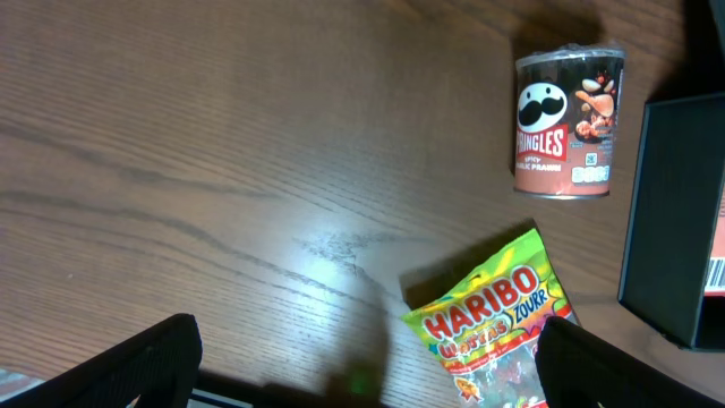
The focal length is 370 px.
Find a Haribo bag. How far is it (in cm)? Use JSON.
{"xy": [477, 328], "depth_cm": 32.5}
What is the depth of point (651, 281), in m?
0.294
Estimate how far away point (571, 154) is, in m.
0.253
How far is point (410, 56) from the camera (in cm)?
31.0
